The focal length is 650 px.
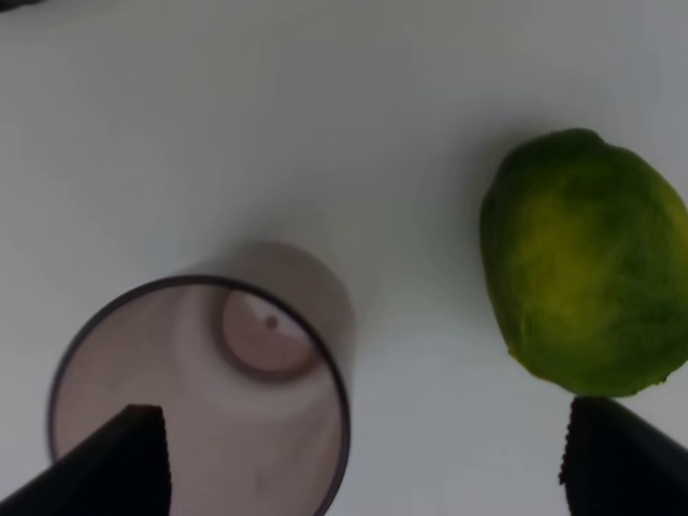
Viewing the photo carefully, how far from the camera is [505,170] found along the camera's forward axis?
0.197 meters

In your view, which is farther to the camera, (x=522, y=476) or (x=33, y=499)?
(x=522, y=476)

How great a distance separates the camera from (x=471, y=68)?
22.2cm

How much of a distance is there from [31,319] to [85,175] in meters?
0.056

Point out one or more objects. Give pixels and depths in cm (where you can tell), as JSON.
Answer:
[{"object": "green fruit", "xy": [586, 263], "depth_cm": 17.0}, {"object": "mauve cup", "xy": [205, 399]}]

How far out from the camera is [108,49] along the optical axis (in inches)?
8.98

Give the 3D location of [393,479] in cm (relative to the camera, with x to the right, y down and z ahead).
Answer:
(1.6, 7.9, 23.8)

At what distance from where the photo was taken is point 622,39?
0.714ft

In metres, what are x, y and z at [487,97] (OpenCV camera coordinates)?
(0.047, -0.056, 0.222)

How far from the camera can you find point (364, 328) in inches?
9.16

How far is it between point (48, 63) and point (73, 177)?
0.040m

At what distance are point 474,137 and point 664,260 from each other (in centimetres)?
7.6

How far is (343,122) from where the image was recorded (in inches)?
8.89

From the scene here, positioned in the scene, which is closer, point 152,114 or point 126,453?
point 126,453

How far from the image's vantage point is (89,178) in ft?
0.764

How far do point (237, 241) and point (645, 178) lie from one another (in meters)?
0.133

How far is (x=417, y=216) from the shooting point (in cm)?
22.8

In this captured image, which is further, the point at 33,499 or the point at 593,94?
the point at 593,94
